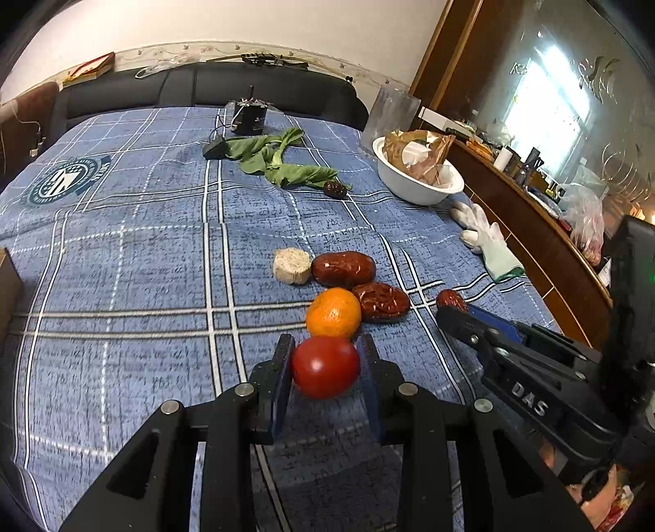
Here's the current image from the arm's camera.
[request] From the camera, how far is the surface at (287, 433)? (Unit: centimeters) No need to be exact. Return JSON.
[reply] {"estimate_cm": 11}
[request] how about the surface at (433, 102), is it farther than 40cm from the camera
Return JSON.
[reply] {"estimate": true}
[request] Which has more distance from the camera: the surface at (400, 99) or the surface at (431, 268)? Return JSON.
[reply] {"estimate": "surface at (400, 99)"}
[request] what is distance of the surface at (174, 104) to the camera
(Unit: centimeters) No need to be exact. Return JSON.
[reply] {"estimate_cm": 80}
[request] distance camera the surface at (190, 370)
(Unit: centimeters) No need to be exact. Return JSON.
[reply] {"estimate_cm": 12}
[request] If I'm looking through this camera, how far away is the surface at (397, 315)? (Unit: centimeters) No need to be exact. Return JSON.
[reply] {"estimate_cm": 17}
[request] Between the surface at (397, 315) and the surface at (433, 102), what's the distance? (Unit: centimeters) No need to be exact. Return JSON.
[reply] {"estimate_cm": 118}
[request] I'd like to know the distance between the surface at (190, 370) and the surface at (287, 433). (Unit: centimeters) No need to be exact. Return JSON.
[reply] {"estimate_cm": 6}
